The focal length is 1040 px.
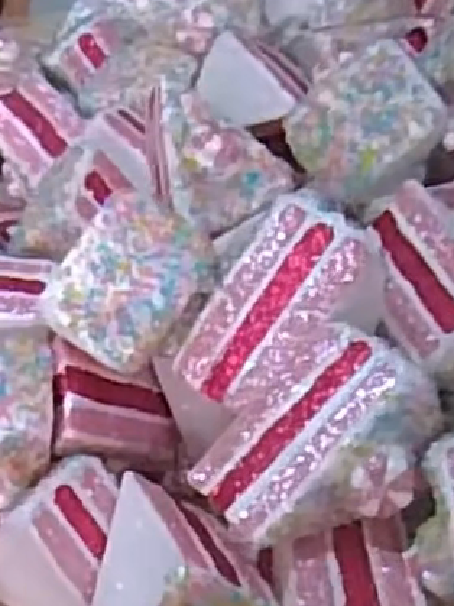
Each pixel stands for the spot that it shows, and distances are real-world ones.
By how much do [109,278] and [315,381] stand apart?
10.2 cm

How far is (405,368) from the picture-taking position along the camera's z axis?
40.0 centimetres

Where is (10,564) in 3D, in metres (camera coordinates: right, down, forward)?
(-0.091, 0.110, 0.426)

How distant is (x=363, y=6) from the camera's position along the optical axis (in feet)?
2.41

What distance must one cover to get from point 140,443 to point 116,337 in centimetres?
6.0

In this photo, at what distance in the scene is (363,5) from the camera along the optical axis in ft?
2.41

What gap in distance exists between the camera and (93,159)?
55.1 centimetres

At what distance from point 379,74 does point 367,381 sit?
19.2cm

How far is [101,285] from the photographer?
0.45 meters

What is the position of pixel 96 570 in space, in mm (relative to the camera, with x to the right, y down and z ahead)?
(-54, 110, 420)

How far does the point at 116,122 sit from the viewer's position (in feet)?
1.99

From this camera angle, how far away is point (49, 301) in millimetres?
445

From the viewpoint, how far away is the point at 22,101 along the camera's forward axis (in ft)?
2.31

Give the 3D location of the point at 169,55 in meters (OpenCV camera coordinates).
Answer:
(-0.037, -0.155, 0.687)

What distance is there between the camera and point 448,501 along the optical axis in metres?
0.38

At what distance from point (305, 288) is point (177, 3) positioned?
1.045 feet

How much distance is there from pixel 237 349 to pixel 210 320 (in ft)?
0.06
